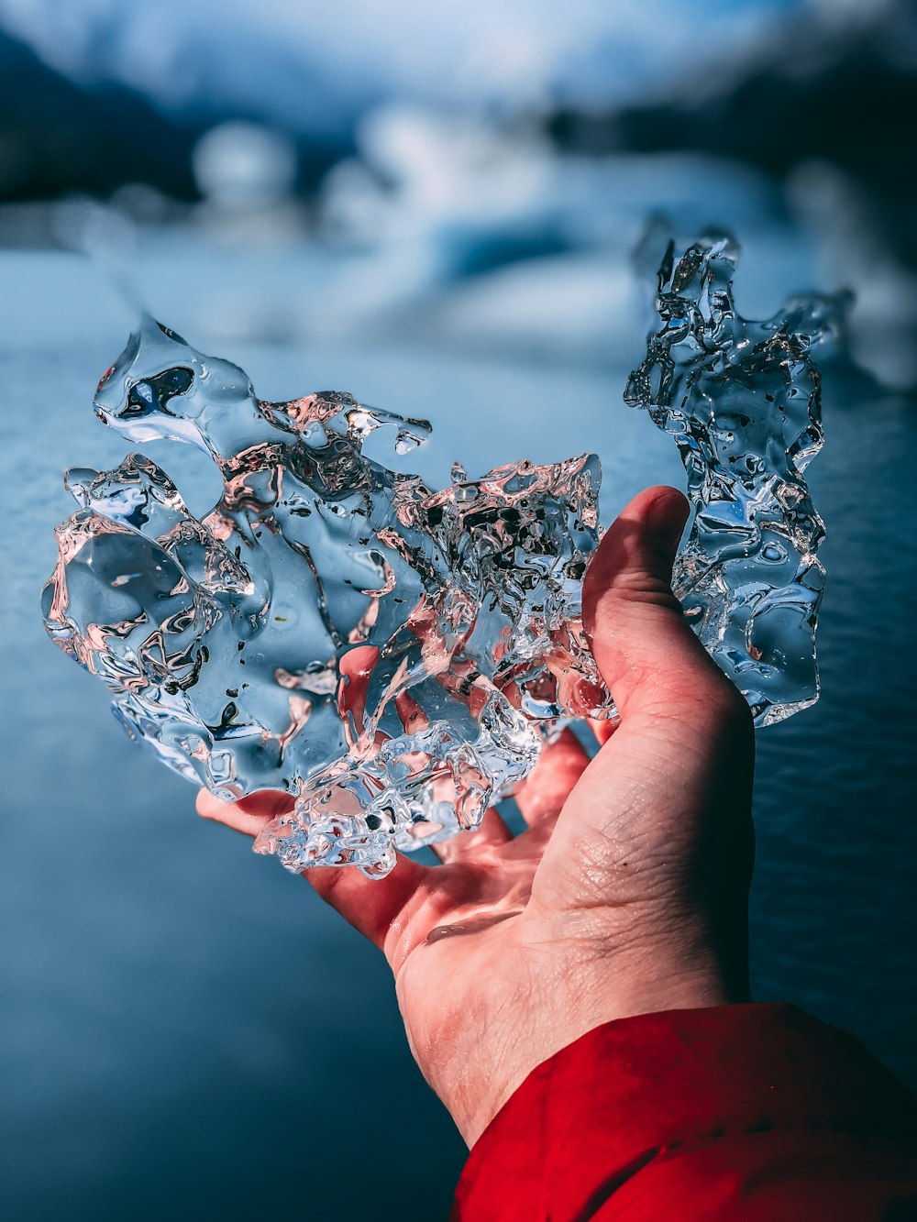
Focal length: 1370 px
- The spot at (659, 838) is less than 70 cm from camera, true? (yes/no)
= Yes.
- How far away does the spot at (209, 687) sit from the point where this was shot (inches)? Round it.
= 14
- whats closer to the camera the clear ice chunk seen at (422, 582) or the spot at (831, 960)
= clear ice chunk seen at (422, 582)
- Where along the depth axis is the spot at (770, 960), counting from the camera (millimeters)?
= 447
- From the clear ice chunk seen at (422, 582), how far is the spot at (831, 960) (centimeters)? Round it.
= 19
